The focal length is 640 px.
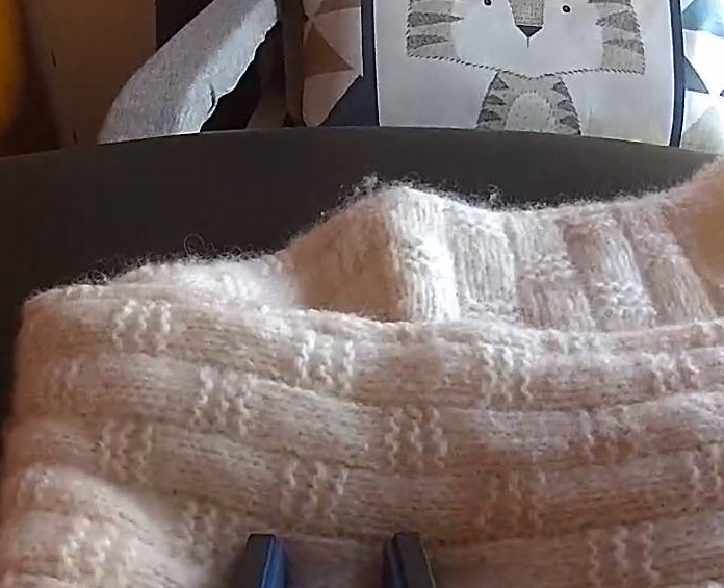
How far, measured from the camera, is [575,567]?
0.322 ft

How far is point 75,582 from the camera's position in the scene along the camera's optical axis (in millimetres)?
90

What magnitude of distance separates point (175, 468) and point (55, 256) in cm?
14.9

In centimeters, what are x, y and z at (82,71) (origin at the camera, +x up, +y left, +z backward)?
(43.2, 51.0, -106.7)

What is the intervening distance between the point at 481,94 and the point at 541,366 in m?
0.540

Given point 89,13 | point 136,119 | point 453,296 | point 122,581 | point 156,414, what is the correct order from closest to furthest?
1. point 122,581
2. point 156,414
3. point 453,296
4. point 136,119
5. point 89,13

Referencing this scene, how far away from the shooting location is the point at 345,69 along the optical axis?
2.065 ft

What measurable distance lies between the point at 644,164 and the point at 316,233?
0.553 ft

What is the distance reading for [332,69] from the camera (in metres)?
0.639

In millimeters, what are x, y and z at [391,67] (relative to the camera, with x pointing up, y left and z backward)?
(229, -31, -616)

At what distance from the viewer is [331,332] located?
0.451ft

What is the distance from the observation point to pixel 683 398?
11.6 cm

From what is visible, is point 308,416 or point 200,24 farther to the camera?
point 200,24

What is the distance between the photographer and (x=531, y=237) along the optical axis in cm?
19.0

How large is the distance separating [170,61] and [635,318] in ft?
1.352

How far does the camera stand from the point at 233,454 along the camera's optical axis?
0.379 ft

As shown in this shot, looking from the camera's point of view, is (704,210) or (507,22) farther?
(507,22)

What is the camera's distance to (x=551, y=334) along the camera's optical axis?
0.138m

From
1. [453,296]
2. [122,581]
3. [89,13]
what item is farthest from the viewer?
[89,13]

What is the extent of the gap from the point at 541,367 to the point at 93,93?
117.5 centimetres

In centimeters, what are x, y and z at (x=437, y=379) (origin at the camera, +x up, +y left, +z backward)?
(-1.7, -1.5, -12.7)

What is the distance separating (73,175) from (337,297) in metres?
0.184
